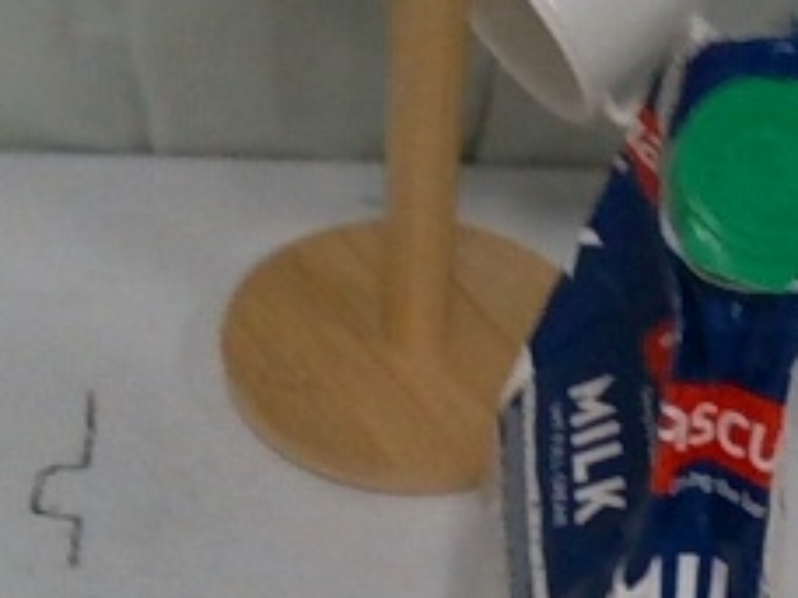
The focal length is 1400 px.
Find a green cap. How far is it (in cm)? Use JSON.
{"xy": [761, 169], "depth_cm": 21.6}
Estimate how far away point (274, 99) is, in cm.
51.6
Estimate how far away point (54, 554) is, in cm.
40.8
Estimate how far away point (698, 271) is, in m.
0.221
